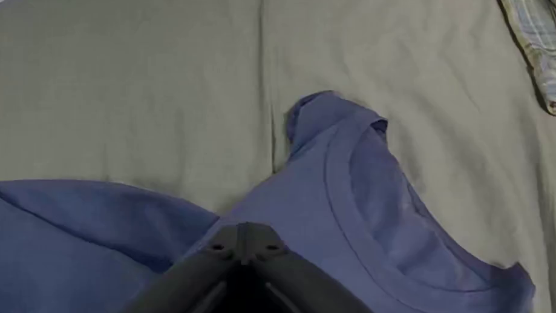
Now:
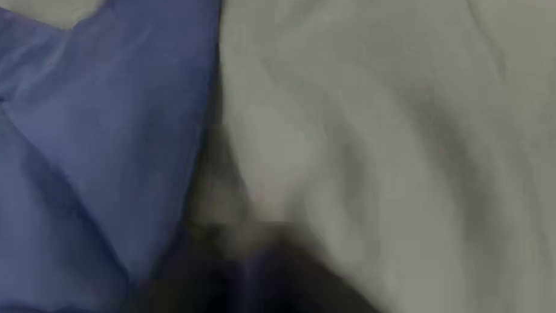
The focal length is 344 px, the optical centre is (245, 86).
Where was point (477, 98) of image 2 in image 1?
[471, 133]
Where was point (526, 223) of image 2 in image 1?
[504, 185]
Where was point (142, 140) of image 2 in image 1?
[312, 152]
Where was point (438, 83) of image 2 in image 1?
[452, 127]
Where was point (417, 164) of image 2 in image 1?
[447, 162]
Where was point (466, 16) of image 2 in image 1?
[463, 95]
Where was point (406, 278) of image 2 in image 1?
[453, 210]
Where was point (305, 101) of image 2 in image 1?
[388, 137]
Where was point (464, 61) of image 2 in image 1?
[463, 116]
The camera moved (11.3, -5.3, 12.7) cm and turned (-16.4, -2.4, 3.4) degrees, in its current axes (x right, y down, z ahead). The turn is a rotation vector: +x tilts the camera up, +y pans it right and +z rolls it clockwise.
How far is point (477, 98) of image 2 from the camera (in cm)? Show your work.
In image 1: (471, 133)
Lens distortion: too large to triangulate
Depth: about 13.9 cm
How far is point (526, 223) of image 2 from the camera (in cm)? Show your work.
In image 1: (504, 185)
Lens distortion: too large to triangulate
Depth: about 10.4 cm
